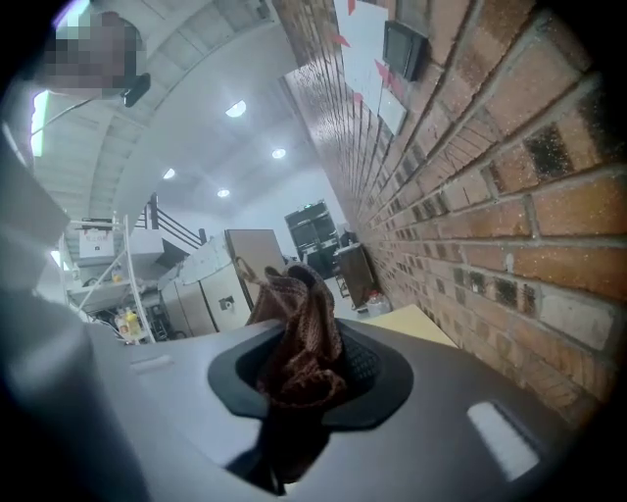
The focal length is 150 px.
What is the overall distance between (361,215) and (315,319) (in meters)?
1.515

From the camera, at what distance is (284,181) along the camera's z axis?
18.715ft

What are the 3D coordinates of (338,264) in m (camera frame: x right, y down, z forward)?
(0.364, 0.288, 2.203)

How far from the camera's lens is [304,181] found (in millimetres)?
5633

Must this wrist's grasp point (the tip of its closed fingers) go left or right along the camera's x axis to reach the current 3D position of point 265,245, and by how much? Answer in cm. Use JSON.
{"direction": "left", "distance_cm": 74.2}

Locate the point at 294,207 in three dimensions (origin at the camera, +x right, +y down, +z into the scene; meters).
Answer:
(-0.795, -1.506, 5.765)

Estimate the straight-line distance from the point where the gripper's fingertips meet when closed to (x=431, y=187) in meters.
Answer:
0.372

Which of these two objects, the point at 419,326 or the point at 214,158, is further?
the point at 214,158

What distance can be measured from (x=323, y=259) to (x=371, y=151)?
17.180 ft

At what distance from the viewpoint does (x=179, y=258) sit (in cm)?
326.7

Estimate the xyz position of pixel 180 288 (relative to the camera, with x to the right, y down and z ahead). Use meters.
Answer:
(-2.378, 0.778, 2.050)

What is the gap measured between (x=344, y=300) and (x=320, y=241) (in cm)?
304.6

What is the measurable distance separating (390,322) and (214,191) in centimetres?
675.6

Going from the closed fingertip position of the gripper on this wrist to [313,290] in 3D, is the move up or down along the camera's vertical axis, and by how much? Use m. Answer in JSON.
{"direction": "up", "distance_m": 0.023}

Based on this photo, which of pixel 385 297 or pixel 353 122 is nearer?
pixel 353 122

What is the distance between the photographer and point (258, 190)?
18.918 feet

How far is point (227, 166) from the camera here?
4.640 meters

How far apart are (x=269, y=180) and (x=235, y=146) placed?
1.911 metres

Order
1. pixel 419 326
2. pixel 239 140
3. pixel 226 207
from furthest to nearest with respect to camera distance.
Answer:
1. pixel 226 207
2. pixel 239 140
3. pixel 419 326

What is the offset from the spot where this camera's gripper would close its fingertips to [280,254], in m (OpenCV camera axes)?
(-0.557, 0.102, 2.331)

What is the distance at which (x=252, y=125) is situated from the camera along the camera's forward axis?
12.214 feet

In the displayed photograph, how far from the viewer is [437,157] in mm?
211

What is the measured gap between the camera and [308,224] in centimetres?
590.5

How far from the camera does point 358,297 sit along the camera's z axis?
2094mm

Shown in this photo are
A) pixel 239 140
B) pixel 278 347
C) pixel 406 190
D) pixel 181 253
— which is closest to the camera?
pixel 278 347

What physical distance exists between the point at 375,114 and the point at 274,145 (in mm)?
5789

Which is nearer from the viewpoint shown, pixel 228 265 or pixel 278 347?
pixel 278 347
